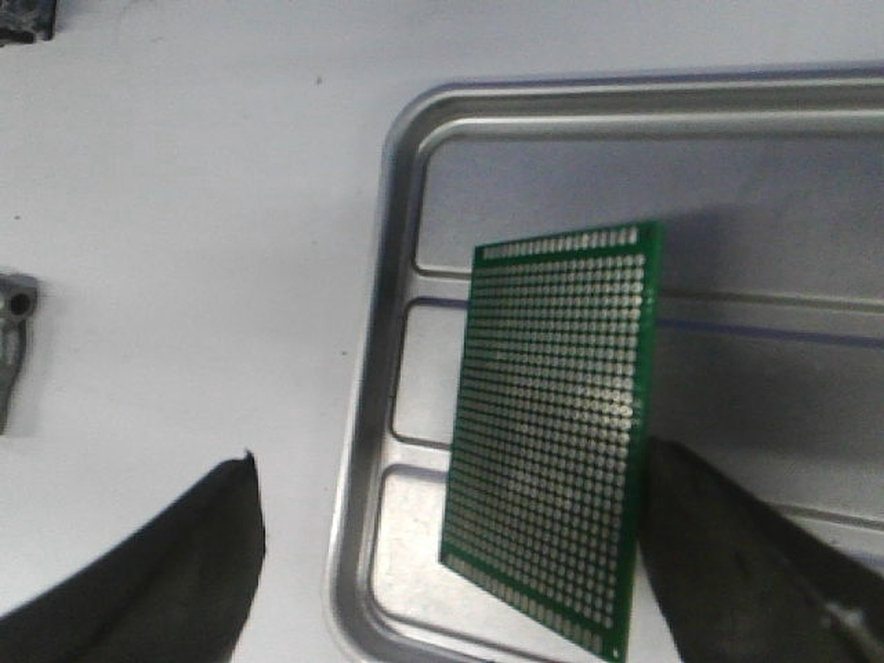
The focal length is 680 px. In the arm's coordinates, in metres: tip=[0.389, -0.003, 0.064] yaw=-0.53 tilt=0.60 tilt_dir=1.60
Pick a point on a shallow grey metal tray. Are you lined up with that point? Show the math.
Shallow grey metal tray: pixel (760, 171)
Where the gripper would land, going straight down: (502, 484)
Gap right in the picture ≈ 0.056 m
Gap up in the picture ≈ 0.067 m
Picture right, in the arm's axes = (cos(yaw), sin(yaw)) = (cos(-0.53), sin(-0.53)) = (0.863, -0.506)
Picture up, in the arm's axes = (-sin(yaw), cos(yaw)) = (0.506, 0.863)
Move = gap right · picture right + gap up · picture up = 0.056 · (0.863, -0.506) + 0.067 · (0.506, 0.863) = (0.082, 0.029) m
Goal = tip + move = (0.389, -0.003) + (0.082, 0.029) = (0.471, 0.026) m
Length of the move = √(0.082² + 0.029²) = 0.087 m
Lined up (within 0.02 m)? 0.087 ≥ 0.02, so no
